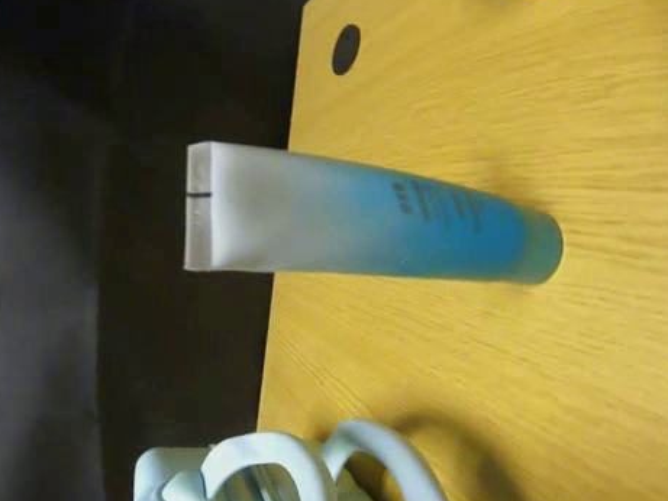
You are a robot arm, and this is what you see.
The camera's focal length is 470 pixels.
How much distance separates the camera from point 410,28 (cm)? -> Point 410,28 sits about 29.8 cm away.
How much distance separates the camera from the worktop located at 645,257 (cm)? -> The depth is 14.2 cm.
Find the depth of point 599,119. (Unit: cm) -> Somewhere near 16.5 cm.
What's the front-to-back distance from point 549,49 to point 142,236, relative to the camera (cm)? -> Depth difference is 25.9 cm.
